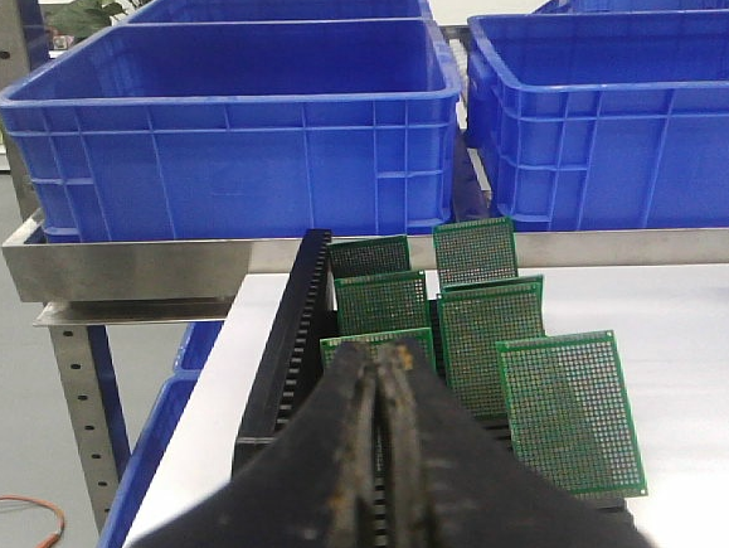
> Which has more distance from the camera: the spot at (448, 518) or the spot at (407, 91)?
The spot at (407, 91)
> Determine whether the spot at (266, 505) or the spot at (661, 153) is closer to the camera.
The spot at (266, 505)
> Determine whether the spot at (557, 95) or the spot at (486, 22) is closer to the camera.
The spot at (557, 95)
